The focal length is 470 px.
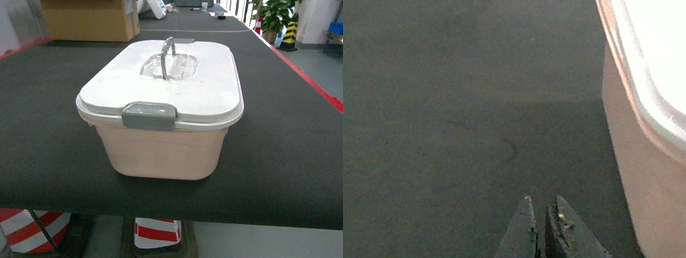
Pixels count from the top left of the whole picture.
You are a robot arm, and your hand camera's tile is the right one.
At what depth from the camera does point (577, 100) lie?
568 millimetres

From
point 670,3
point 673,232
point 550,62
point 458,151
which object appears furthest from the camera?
point 550,62

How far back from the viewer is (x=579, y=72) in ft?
2.061

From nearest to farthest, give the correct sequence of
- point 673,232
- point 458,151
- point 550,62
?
point 673,232, point 458,151, point 550,62

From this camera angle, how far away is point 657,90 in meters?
0.271

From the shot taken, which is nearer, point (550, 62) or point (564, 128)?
point (564, 128)

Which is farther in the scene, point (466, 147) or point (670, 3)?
point (466, 147)

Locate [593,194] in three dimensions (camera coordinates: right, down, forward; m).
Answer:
(0.071, 0.059, 0.431)

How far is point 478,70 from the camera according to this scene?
63.0 cm

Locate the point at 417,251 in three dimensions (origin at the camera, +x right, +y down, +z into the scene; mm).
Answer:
(-79, 98, 376)

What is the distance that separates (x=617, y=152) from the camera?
0.452 m

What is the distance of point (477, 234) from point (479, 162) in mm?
93

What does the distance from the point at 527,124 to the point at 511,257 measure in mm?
442

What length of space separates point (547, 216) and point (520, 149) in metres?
0.390

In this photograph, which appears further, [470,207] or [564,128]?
[564,128]

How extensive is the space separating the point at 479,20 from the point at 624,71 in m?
0.497

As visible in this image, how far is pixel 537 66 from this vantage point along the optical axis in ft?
2.111

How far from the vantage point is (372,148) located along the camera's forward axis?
1.578 ft

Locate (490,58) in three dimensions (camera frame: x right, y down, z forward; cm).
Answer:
(-3.6, -10.1, 66.2)

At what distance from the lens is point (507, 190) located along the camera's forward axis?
43.4 cm

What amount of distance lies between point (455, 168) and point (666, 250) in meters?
0.215

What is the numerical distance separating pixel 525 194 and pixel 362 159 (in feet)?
0.553

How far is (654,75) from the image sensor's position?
0.284 metres
